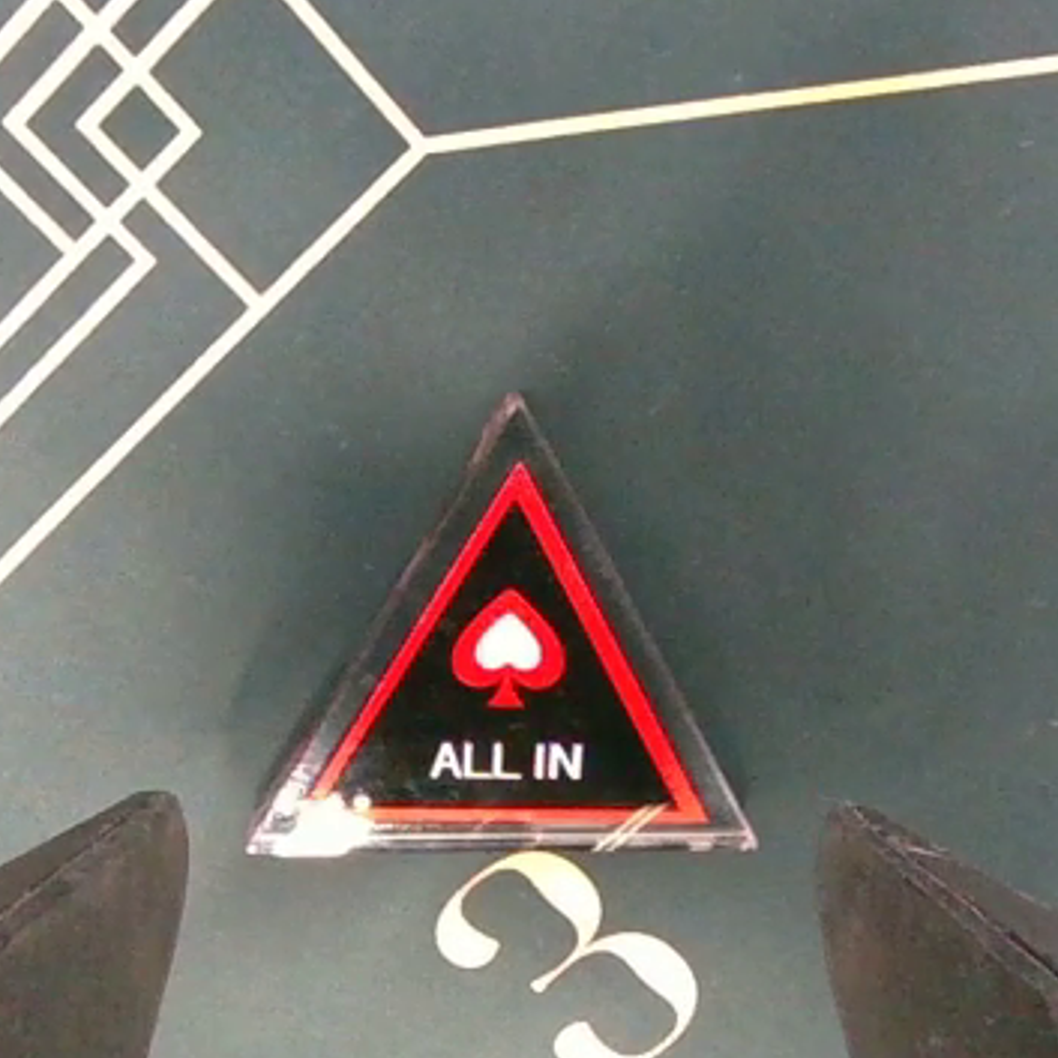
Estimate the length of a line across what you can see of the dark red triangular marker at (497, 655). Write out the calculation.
Real span ~ 5.8 cm
Endpoints: (493, 421), (502, 846)
Apparent span = sqrt((502 - 493)**2 + (846 - 421)**2) = 425 px
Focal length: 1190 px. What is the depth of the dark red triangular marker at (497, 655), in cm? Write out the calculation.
Distance from the camera = focal length * real span / apparent span = 1190 * 5.8 / 425 = 16.2 cm
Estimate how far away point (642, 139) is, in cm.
14.1
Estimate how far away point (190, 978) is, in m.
0.177
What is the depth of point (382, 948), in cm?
17.8
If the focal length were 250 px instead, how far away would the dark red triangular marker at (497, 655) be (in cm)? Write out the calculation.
Distance from the camera = focal length * real span / apparent span = 250 * 5.8 / 425 = 3.4 cm
